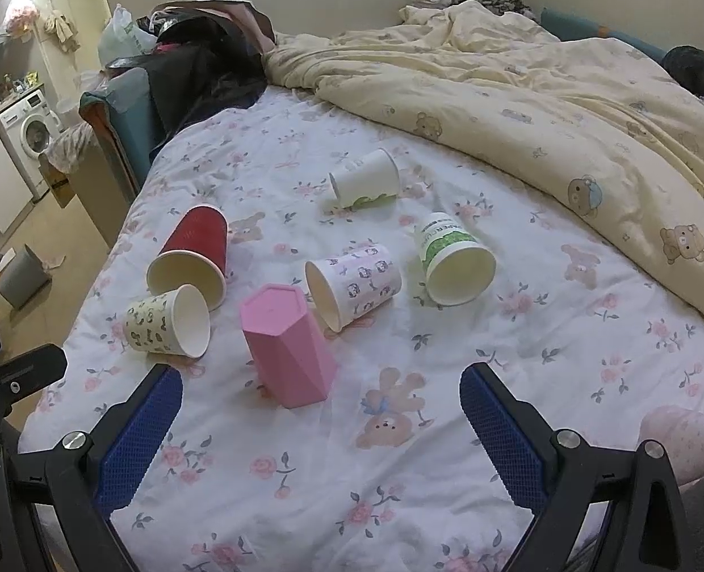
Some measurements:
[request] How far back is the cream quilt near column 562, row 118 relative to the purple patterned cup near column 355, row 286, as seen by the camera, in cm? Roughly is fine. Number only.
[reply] 17
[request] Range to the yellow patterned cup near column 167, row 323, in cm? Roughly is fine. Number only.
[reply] 27
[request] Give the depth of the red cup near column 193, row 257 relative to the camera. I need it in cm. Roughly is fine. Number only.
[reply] 31
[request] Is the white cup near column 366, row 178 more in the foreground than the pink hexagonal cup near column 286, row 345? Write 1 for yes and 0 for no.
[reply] 0
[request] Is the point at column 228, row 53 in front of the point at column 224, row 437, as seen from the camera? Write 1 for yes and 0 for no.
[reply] 0
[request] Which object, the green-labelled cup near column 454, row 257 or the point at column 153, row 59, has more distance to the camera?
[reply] point at column 153, row 59
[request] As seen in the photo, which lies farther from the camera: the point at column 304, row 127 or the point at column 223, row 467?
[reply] point at column 304, row 127
